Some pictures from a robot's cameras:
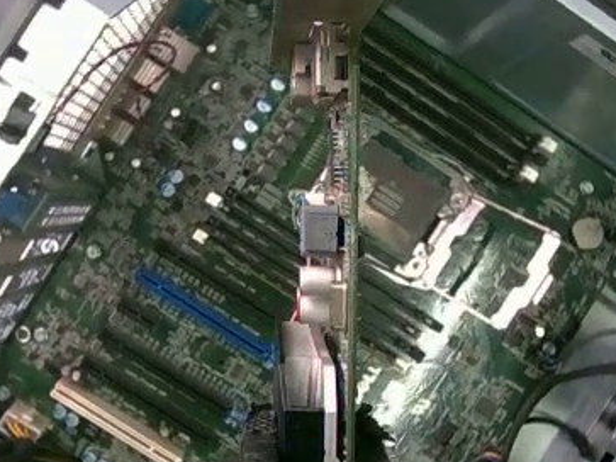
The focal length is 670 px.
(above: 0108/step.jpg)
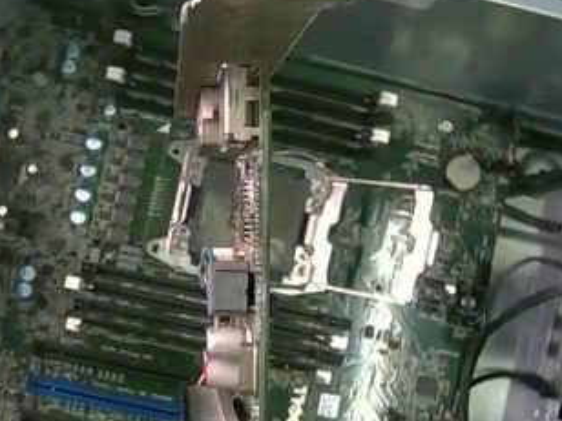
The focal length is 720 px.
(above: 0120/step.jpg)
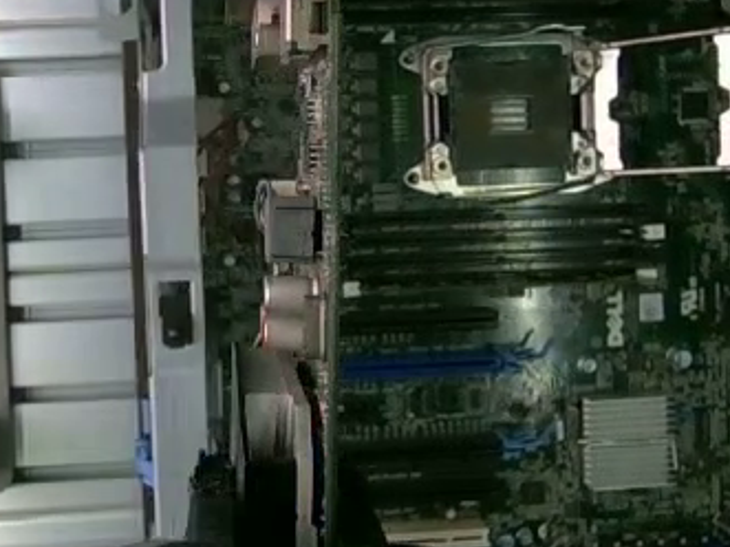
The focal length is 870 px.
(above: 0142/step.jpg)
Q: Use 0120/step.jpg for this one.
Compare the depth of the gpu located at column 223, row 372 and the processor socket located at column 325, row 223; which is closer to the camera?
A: gpu
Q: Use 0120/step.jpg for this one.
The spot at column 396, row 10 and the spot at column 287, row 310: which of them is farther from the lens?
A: spot at column 287, row 310
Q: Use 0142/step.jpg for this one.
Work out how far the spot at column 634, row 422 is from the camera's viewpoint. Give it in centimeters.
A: 44.2
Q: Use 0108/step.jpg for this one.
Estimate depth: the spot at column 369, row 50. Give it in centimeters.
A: 39.8
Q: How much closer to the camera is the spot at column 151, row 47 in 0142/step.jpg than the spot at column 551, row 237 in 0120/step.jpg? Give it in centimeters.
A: 19.0
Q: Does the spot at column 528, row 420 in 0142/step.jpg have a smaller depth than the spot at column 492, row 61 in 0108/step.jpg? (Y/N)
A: N
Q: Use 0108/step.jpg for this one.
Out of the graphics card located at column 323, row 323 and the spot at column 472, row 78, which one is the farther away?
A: spot at column 472, row 78
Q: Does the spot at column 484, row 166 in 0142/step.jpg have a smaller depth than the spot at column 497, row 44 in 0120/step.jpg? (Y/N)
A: N
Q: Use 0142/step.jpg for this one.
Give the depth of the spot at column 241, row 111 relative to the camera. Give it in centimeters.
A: 40.0
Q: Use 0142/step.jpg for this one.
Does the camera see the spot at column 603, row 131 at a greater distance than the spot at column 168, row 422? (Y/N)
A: Y
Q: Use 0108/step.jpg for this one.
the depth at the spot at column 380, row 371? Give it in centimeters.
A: 40.8
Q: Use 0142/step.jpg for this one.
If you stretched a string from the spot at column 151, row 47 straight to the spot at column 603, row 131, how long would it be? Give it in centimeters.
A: 23.8
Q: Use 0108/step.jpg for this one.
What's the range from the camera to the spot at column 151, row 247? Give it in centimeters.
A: 39.5
